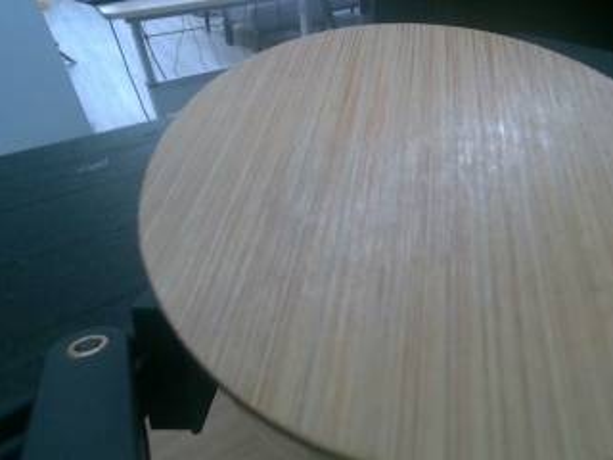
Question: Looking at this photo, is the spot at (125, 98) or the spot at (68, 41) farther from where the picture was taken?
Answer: spot at (68, 41)

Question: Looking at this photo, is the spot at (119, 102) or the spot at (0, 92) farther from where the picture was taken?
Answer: spot at (119, 102)

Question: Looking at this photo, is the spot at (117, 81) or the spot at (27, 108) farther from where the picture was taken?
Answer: spot at (117, 81)

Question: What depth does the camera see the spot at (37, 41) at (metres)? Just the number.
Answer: 1.48

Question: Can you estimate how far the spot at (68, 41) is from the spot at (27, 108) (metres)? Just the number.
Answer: 2.23

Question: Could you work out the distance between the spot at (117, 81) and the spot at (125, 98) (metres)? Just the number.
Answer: 0.29

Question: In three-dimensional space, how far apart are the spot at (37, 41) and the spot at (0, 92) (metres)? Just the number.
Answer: 0.22

